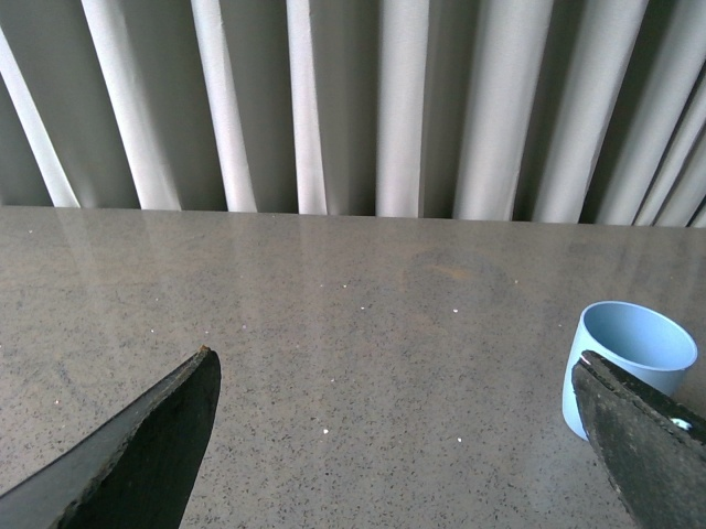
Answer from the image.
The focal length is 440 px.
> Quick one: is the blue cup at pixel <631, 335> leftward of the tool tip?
No
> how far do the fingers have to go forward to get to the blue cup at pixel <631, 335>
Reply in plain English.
20.9 centimeters forward.
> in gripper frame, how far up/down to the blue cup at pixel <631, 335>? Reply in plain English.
You'd move 15.9 centimeters down.
